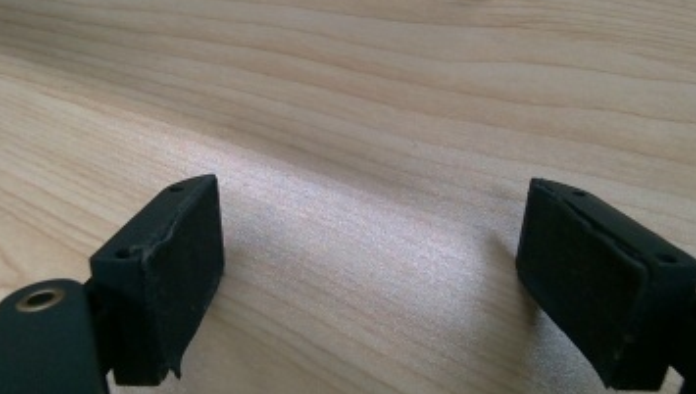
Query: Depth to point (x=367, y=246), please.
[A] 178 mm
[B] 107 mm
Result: B
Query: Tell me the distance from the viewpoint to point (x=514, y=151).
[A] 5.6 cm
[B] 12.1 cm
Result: B
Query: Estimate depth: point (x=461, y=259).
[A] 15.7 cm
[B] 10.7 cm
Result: B
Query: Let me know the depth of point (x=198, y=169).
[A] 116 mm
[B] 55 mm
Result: A
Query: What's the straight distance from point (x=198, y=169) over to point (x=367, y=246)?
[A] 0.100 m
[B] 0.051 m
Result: B
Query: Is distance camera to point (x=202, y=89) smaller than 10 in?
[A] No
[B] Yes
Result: B
